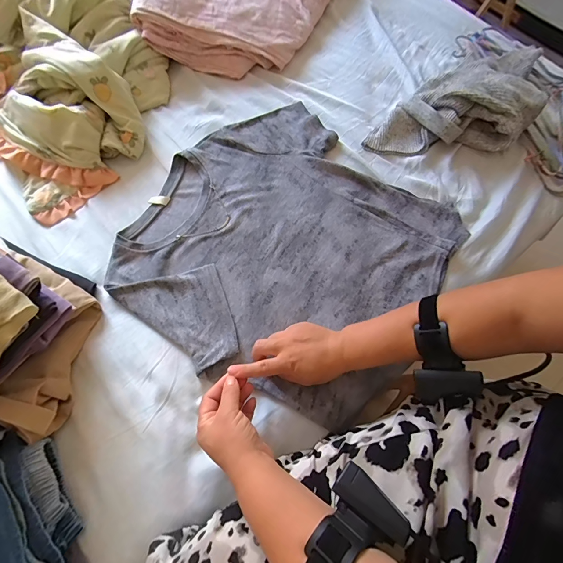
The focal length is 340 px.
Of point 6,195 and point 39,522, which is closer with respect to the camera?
point 39,522

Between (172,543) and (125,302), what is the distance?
1.026 ft

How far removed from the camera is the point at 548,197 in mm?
636

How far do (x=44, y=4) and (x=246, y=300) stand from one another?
2.235 ft

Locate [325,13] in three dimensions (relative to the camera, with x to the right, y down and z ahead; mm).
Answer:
(111, -673, 842)

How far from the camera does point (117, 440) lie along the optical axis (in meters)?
0.440

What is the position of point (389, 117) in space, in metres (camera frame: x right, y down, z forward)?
(0.210, -0.319, 0.652)

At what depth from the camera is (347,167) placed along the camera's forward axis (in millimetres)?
613

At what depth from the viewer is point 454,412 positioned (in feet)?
1.216

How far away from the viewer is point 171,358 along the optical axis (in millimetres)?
483

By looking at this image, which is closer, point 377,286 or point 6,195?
point 377,286

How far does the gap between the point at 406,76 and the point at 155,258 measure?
664mm

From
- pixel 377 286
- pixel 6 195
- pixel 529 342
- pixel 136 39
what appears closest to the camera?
pixel 529 342

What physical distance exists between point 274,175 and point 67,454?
0.525 m

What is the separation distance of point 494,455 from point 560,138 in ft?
2.187

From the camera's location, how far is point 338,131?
0.662m

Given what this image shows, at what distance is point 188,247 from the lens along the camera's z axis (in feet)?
1.808

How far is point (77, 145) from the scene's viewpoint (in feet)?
1.877

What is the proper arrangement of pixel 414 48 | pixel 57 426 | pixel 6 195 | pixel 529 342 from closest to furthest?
pixel 529 342
pixel 57 426
pixel 6 195
pixel 414 48

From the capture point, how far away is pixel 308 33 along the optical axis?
761 millimetres

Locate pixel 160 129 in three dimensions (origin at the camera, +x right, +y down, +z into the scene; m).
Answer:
(-0.235, -0.295, 0.653)

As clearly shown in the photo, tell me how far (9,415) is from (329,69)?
0.835 meters

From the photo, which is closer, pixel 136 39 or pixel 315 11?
pixel 136 39
